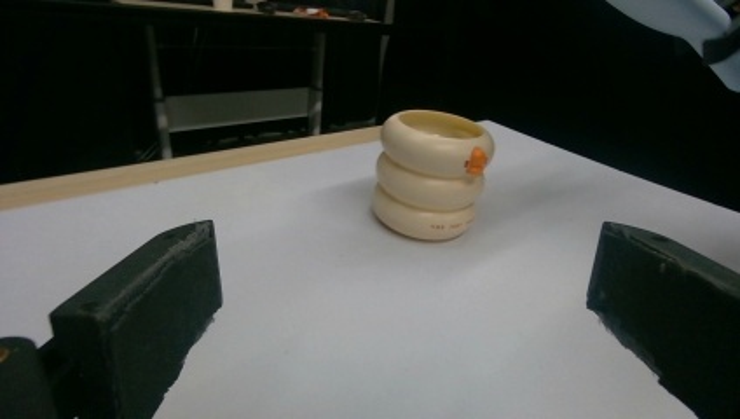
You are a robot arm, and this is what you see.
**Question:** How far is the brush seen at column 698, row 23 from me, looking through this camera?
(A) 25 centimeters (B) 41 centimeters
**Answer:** (A)

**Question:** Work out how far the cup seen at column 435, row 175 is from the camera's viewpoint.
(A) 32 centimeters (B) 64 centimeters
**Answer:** (A)

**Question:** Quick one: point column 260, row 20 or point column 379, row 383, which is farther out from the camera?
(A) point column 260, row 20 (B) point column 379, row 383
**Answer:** (A)

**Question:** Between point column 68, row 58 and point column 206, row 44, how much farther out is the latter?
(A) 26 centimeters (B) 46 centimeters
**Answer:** (B)

